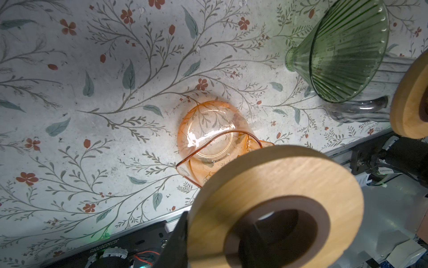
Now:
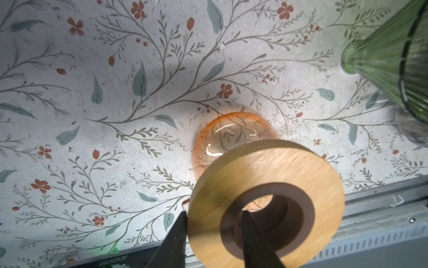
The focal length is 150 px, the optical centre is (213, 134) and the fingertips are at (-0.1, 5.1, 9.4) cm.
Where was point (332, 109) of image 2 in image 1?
[282, 98]
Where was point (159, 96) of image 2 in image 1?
[146, 89]
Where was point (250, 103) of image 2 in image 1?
[221, 94]
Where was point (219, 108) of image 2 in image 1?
[198, 98]
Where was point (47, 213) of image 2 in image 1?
[33, 206]
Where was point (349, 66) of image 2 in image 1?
[290, 66]
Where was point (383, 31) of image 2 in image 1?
[304, 42]
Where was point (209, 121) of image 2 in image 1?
[190, 109]
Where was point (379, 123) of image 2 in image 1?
[313, 107]
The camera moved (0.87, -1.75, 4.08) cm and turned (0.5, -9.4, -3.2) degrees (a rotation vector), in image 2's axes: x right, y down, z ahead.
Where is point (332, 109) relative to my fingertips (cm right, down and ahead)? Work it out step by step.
Same point in image 1: (282, 98)
Lens distortion: small, but non-square pixels can throw off triangulation
Depth ≈ 17.9 cm
Right of the camera ≈ 14.2 cm
Down from the camera ≈ -2.7 cm
From the fingertips = (right, down, depth) - fingertips = (14.2, -2.7, 17.9) - (-0.1, 5.1, 9.4) = (14.3, -7.8, 8.5) cm
If I closed now, would that point be between the fingertips? no
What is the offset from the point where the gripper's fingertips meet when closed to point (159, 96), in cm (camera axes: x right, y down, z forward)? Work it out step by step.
Same point in image 1: (146, 89)
Lens distortion: small
Without the rotation = (146, 89) rotated by (-0.5, 9.4, 3.2) degrees = (176, 90)
Shift in x = 176 - 159 = 17 px
Pixels from centre = 176 - 213 = -37 px
Depth = (focal length * move right - pixels from centre * move ahead) / shift = (150 * 0.87 - (-37) * 4.08) / 17 = (130.5 - (-150.96)) / 17 = 281.46 / 17 = 16.6 cm
Right of the camera ≈ -6.0 cm
Down from the camera ≈ -3.8 cm
From the fingertips = (right, down, depth) - fingertips = (-6.0, -3.8, 16.6) - (-0.1, 5.1, 9.4) = (-5.9, -8.9, 7.2) cm
If I closed now, would that point be between the fingertips? no
